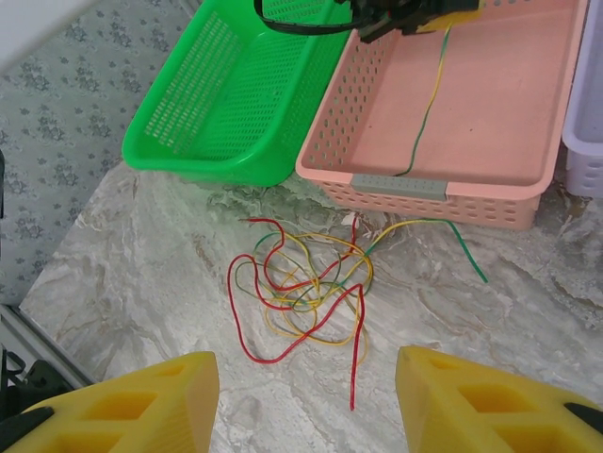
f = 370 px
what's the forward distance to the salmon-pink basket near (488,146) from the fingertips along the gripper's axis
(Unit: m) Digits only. 0.289
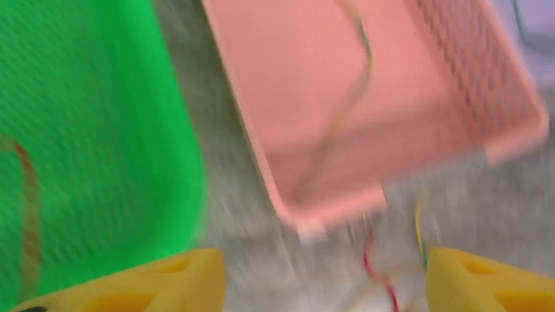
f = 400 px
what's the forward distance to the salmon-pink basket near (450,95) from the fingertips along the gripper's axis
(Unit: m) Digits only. 0.277
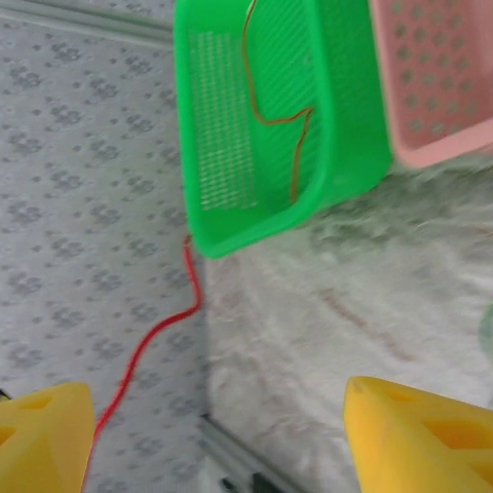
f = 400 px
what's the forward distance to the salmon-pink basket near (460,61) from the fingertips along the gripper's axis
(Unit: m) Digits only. 0.205
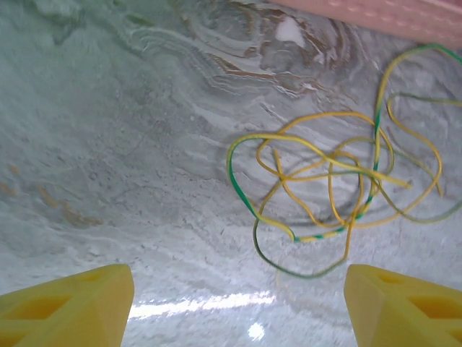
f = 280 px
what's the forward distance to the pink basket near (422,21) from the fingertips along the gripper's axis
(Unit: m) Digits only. 0.148
